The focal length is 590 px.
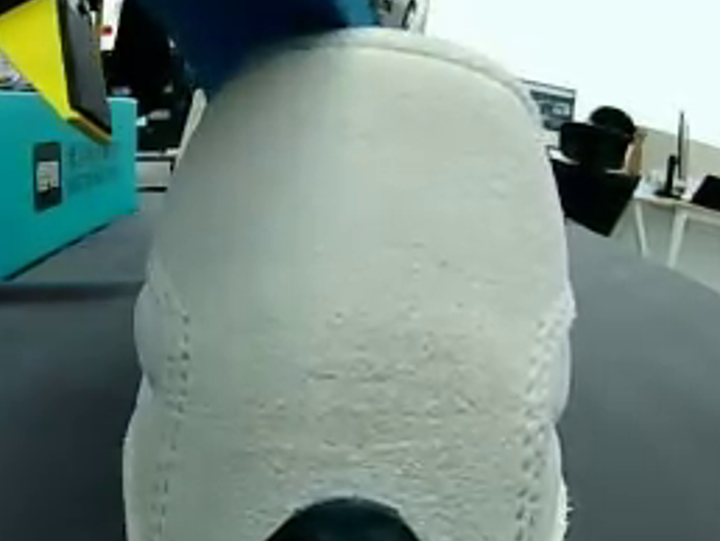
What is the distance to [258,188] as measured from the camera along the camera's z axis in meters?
0.079

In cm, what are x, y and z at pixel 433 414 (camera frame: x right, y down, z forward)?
(0.9, 1.7, 7.0)

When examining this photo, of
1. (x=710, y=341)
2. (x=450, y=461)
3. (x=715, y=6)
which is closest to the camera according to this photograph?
(x=450, y=461)

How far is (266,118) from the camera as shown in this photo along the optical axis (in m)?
0.083

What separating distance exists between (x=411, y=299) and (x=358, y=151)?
2.2 cm

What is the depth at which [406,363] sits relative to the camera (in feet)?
0.235

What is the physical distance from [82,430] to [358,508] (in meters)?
0.170

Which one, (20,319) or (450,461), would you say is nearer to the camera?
(450,461)

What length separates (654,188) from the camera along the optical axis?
3055 mm

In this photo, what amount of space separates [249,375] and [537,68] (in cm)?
340.7

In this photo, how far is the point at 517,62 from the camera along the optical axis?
10.147 feet

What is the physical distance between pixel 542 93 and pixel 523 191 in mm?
3281

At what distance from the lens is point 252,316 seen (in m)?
0.073

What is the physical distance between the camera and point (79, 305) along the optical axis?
0.334 meters

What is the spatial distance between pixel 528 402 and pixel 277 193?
0.142 feet

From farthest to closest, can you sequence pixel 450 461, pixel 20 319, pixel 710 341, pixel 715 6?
pixel 715 6
pixel 710 341
pixel 20 319
pixel 450 461

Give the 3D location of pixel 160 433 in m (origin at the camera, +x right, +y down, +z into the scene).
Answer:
(-0.026, 0.021, 0.073)

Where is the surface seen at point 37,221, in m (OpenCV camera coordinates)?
(-0.256, -0.047, 0.424)

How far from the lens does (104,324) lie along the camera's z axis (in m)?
0.304

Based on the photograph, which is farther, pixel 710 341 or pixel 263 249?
pixel 710 341

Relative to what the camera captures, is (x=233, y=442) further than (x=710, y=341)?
No

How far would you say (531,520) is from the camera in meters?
0.071
